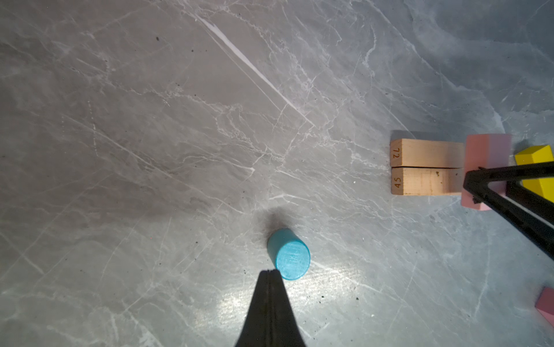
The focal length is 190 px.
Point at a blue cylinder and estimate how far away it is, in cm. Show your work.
Position in the image: (287, 249)
Edges: (274, 264), (304, 243)
Span in the image = √((304 − 274)² + (264 − 243)²) = 37 px
Actual span ≈ 2.7 cm
Depth = focal length × actual span ÷ span in the image = 190 × 2.7 ÷ 37 = 13.9 cm
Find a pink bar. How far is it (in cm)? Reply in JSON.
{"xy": [487, 147], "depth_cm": 16.0}
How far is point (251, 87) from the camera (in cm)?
17.4
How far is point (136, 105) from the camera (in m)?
0.157
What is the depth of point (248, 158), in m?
0.172
